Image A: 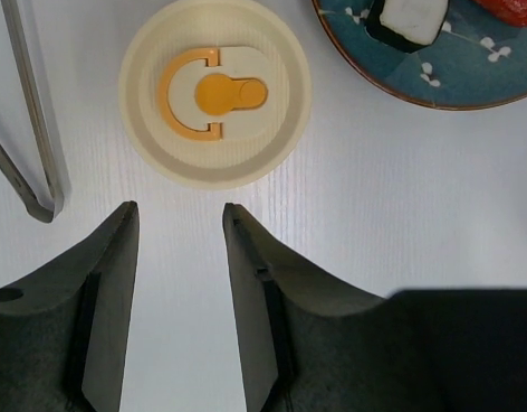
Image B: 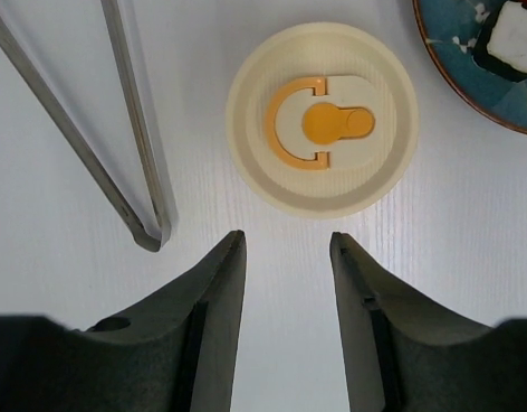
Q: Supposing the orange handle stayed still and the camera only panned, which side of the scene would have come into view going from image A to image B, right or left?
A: Left.
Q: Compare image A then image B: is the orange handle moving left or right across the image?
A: Right.
